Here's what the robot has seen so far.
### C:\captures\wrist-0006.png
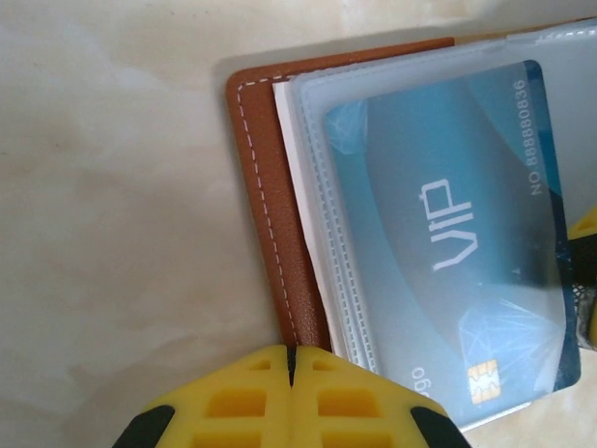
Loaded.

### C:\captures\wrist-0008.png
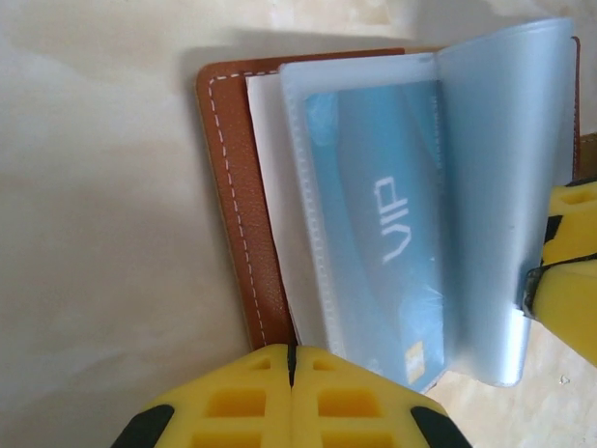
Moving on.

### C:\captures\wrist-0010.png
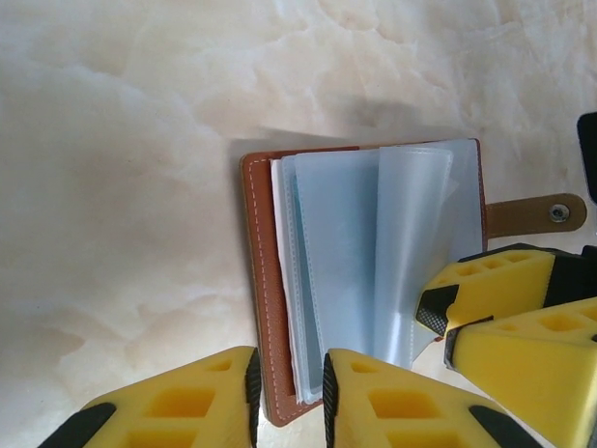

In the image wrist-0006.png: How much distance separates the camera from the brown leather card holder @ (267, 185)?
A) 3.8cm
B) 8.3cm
B) 8.3cm

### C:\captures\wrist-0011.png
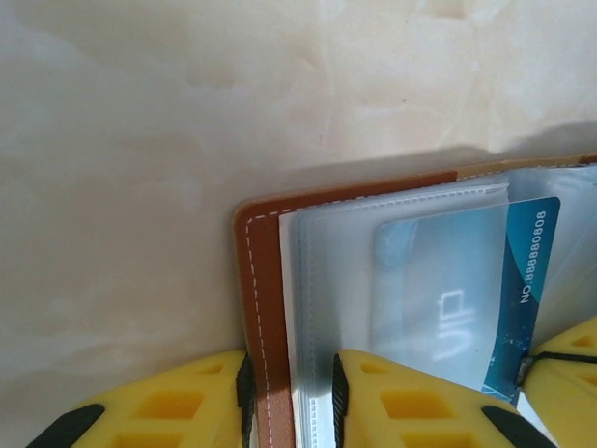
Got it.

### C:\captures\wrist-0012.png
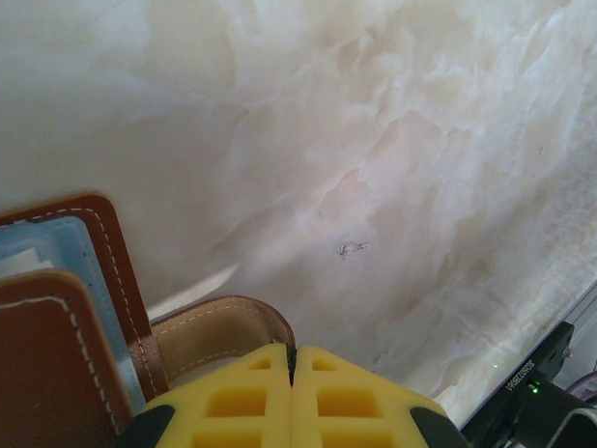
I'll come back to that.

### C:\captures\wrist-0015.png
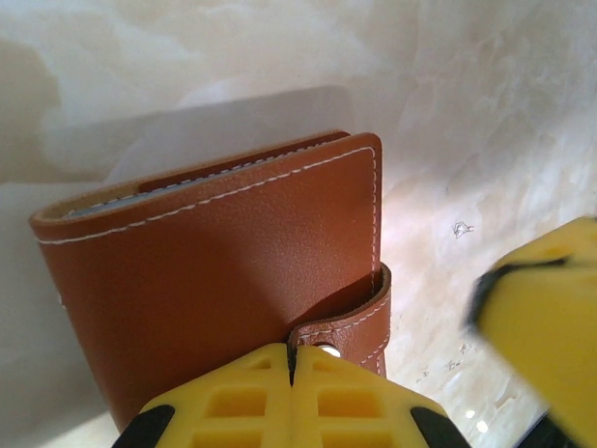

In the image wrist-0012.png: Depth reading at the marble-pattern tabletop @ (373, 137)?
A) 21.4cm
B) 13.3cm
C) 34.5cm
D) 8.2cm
B) 13.3cm

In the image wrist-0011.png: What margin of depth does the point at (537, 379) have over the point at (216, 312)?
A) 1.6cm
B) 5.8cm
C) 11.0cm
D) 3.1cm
D) 3.1cm

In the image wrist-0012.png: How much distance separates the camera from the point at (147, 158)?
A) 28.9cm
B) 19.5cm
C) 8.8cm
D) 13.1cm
C) 8.8cm

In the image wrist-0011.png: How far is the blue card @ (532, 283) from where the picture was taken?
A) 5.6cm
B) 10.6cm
B) 10.6cm

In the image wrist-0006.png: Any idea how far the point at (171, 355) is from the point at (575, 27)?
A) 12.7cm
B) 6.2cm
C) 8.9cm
A) 12.7cm

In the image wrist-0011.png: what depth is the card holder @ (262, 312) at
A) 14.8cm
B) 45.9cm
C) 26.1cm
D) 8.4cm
D) 8.4cm

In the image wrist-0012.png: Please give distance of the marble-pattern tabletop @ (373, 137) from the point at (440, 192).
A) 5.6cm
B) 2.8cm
A) 5.6cm

